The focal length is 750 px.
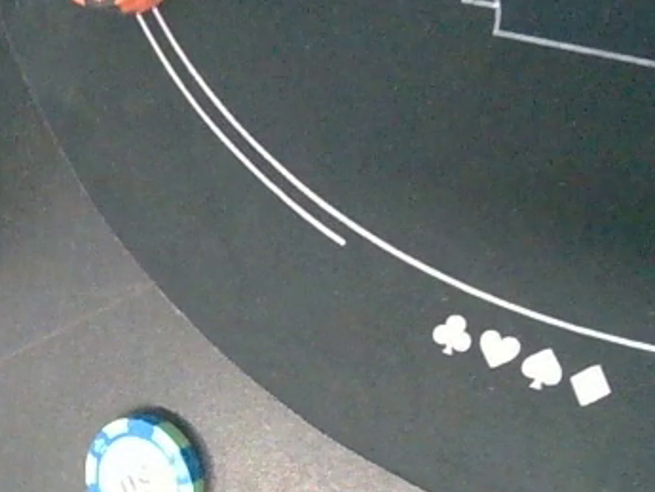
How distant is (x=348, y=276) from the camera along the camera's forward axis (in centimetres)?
19.1

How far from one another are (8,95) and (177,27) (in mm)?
69

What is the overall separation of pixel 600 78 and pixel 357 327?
79 millimetres

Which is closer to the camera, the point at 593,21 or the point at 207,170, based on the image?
the point at 593,21

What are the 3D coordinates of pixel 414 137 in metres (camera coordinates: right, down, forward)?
(0.021, -0.026, 0.184)

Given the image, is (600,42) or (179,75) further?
(179,75)

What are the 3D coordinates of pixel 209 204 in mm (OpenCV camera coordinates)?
(-33, -11, 207)

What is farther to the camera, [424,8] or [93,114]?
[93,114]

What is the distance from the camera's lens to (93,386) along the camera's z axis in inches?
8.94

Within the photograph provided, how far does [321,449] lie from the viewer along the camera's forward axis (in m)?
0.196

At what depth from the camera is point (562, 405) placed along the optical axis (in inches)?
6.70

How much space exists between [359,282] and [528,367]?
0.046 m

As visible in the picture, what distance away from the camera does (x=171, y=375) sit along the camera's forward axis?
21.5 centimetres

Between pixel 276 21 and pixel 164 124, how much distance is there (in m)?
0.043

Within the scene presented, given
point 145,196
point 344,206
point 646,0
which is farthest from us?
point 145,196

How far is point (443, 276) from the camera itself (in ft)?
0.594

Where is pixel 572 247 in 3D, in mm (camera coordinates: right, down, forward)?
(54, 1, 170)

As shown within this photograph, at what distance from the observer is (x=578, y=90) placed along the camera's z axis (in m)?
0.170

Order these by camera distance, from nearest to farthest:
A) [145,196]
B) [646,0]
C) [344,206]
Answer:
[646,0] < [344,206] < [145,196]

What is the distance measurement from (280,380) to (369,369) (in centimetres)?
2.6

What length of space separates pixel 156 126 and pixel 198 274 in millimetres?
44

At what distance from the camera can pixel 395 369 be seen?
186mm

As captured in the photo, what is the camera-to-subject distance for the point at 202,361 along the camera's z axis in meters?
0.211
